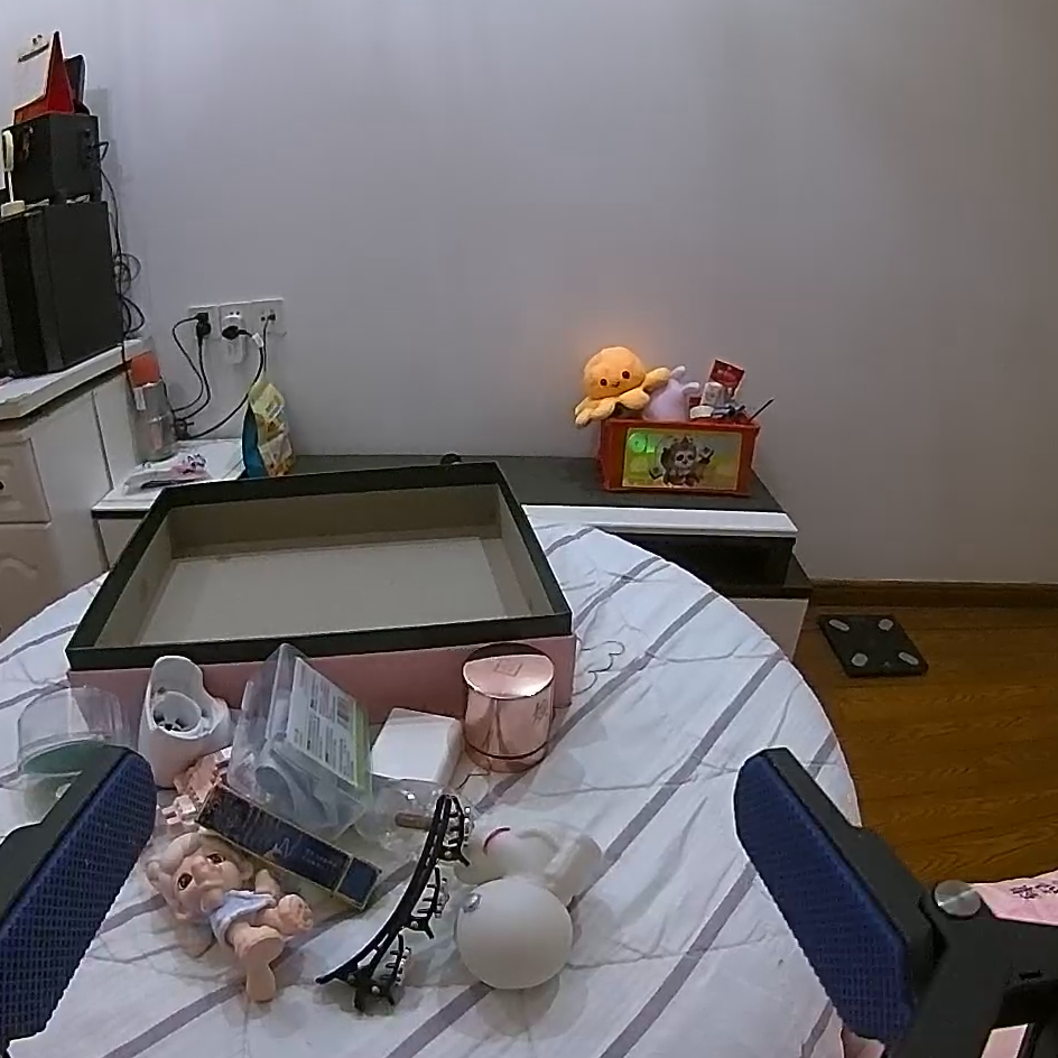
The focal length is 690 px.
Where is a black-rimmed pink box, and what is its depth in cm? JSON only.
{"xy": [389, 576], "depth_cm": 51.3}
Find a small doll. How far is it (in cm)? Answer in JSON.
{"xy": [196, 870], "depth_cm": 24.5}
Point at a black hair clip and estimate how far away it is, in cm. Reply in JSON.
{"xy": [377, 971], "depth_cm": 23.2}
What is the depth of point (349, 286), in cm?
148.1
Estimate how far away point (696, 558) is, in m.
1.317
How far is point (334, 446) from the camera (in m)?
1.663
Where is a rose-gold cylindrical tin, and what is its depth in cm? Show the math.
Pixel: (508, 723)
Endpoints: (508, 643), (508, 771)
Apparent size = 771 − 643 = 128 px
Actual size ≈ 6.6 cm
Distance from the camera = focal length × actual size ÷ apparent size = 690 × 6.6 ÷ 128 = 35.6 cm
